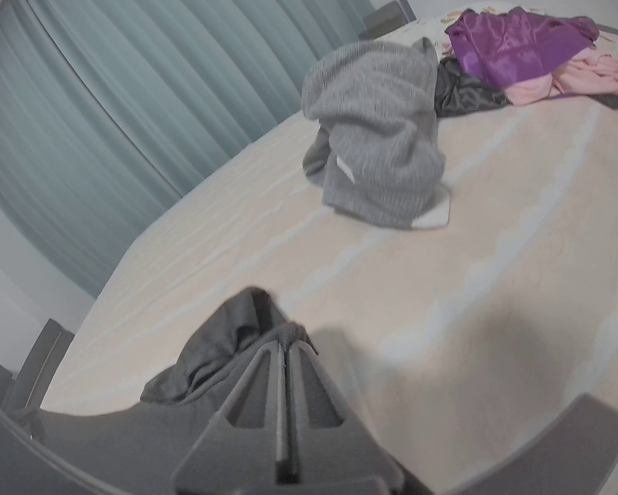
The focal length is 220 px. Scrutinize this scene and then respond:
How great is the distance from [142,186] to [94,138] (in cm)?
47.8

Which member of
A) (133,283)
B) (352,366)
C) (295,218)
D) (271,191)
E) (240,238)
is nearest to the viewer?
(352,366)

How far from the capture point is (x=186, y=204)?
2.455 ft

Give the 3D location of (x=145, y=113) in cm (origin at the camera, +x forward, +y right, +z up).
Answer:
(90.8, -94.5, 78.6)

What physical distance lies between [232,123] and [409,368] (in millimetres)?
1355

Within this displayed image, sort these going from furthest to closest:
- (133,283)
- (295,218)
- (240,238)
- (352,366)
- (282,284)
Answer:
(133,283) → (240,238) → (295,218) → (282,284) → (352,366)

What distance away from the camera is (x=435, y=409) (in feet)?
0.259

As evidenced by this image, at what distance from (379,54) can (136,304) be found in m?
0.545

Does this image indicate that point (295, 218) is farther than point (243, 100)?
No

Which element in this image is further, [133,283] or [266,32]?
[266,32]

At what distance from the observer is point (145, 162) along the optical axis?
1073 mm

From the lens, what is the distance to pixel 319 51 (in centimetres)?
97.9

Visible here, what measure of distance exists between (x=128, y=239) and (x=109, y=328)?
4.660 feet

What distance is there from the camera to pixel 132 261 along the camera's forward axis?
663mm

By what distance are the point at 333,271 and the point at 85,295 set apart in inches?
105.64

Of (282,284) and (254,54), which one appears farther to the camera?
(254,54)

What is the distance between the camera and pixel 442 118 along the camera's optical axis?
0.750 feet

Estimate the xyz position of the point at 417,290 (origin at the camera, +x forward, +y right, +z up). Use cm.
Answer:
(12.3, 6.5, -2.6)

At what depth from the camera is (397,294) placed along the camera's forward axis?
0.128 metres

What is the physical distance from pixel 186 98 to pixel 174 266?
3.735ft

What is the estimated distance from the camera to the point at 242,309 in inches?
5.65

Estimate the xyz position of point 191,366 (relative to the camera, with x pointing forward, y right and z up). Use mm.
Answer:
(138, -85, -92)

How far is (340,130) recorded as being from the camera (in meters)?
0.169
